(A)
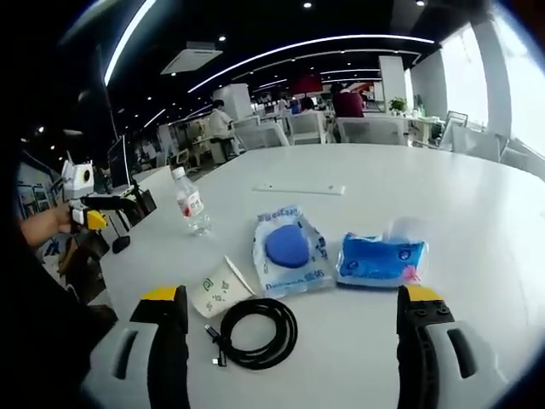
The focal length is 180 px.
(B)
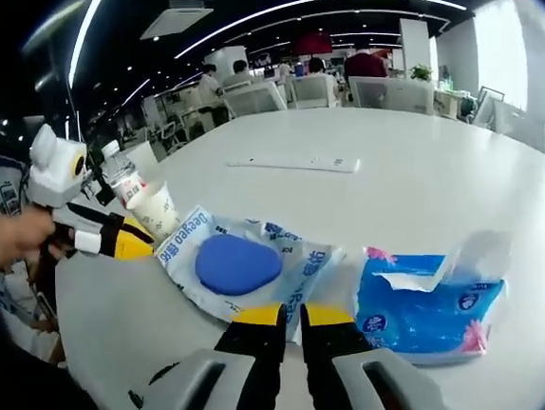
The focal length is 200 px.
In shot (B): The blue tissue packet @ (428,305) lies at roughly 104 mm from the camera.
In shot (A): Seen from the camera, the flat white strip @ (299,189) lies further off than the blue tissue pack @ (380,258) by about 318 mm.
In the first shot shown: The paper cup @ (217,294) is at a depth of 216 mm.
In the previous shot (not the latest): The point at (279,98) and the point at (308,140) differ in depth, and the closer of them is the point at (308,140).
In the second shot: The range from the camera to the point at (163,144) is 4065 mm.
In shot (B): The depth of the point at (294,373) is 120 mm.
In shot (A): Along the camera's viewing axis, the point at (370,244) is 250 mm out.
